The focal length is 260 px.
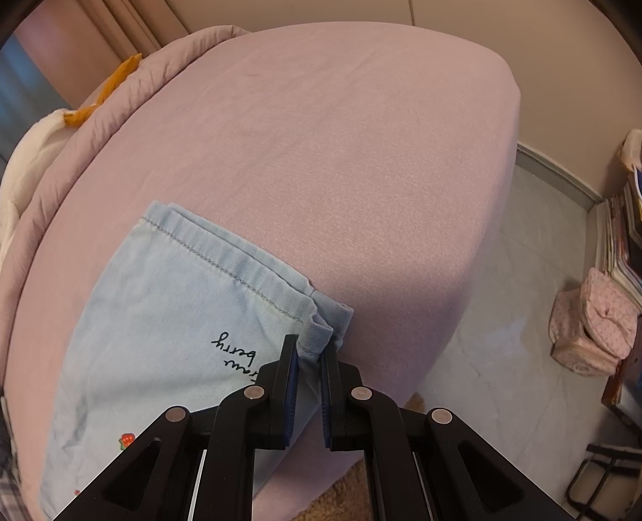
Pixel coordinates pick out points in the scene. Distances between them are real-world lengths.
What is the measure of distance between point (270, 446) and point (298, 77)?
26.8 cm

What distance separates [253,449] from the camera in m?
0.056

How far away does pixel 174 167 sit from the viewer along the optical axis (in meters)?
0.188

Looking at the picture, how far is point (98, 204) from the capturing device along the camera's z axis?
8.74 inches

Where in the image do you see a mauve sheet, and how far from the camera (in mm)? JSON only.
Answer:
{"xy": [337, 157], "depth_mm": 142}

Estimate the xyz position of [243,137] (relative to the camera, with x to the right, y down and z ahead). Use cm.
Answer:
(-5.8, -9.4, 17.5)

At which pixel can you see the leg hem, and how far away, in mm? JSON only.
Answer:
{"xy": [215, 258], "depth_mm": 127}

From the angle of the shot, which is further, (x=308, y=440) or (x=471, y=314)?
(x=471, y=314)

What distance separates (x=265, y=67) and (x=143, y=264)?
255mm

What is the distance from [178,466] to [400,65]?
11.42 inches

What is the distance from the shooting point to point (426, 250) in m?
0.109

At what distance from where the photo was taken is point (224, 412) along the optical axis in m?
0.061

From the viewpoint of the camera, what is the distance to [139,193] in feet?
0.626

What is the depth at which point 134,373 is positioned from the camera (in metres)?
0.108

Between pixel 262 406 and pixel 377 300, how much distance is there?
0.062 m

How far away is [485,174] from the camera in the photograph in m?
0.121

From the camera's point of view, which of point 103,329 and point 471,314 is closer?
point 103,329

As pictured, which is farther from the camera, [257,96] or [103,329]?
[257,96]

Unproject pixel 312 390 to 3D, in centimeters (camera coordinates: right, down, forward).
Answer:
(-0.3, 5.1, 9.3)
